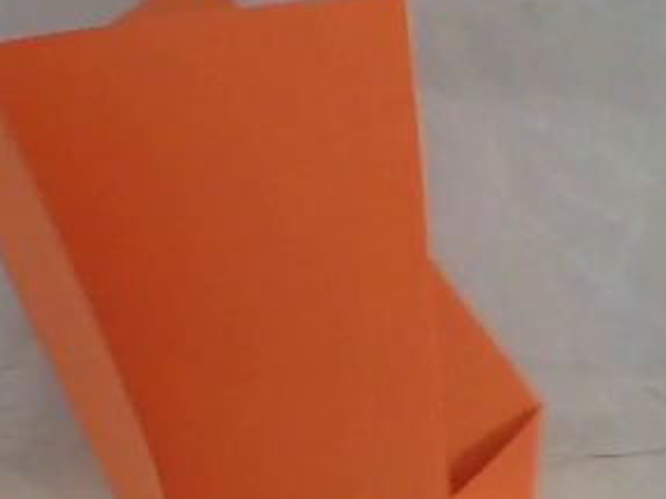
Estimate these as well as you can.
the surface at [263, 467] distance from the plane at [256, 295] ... 1.0 inches
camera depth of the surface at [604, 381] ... 6.6 inches
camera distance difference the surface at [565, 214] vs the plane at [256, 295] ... 1.2 inches
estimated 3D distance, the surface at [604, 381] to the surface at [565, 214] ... 1.2 inches
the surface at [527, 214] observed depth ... 6.5 inches
